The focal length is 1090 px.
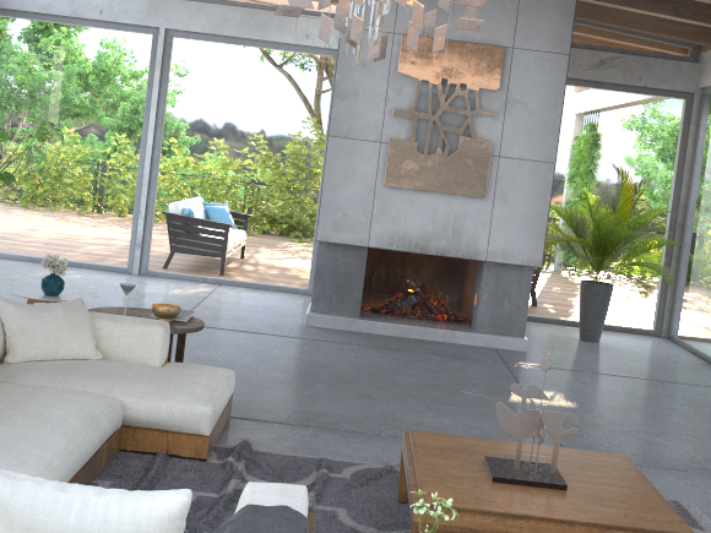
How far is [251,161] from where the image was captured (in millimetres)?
11789

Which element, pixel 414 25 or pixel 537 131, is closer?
pixel 414 25

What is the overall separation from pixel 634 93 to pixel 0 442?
9.04 m

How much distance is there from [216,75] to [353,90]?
2642mm

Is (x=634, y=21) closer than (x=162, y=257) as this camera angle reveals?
Yes

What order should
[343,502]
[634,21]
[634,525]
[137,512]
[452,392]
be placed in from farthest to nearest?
1. [634,21]
2. [452,392]
3. [343,502]
4. [634,525]
5. [137,512]

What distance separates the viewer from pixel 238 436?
19.2ft

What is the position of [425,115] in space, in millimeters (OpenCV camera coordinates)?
(624, -1335, 9559)

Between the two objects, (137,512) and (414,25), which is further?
(414,25)

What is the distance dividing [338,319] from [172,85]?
11.8 feet

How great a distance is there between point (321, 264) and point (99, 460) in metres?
5.13

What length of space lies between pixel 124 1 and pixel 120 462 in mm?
7577

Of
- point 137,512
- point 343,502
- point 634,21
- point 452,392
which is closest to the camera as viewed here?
point 137,512

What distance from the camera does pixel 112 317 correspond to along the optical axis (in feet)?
19.8

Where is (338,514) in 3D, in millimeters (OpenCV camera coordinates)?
(-71, 1072, 4767)

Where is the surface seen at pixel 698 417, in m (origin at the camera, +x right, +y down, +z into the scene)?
(2.46, 1.08, 7.80)

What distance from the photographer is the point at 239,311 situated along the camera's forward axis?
1013cm

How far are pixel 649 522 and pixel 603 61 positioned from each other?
27.4ft

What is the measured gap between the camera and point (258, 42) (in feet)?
38.1

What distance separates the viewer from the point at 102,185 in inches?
466

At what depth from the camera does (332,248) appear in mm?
9855

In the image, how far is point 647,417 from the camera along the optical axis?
24.9ft

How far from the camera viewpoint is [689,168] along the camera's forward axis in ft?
38.4
